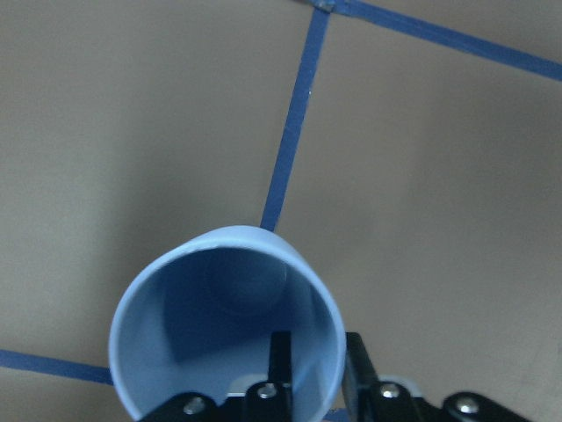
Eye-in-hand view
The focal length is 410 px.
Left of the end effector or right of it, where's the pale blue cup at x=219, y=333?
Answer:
Left
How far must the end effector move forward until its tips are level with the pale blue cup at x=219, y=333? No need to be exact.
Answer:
6cm
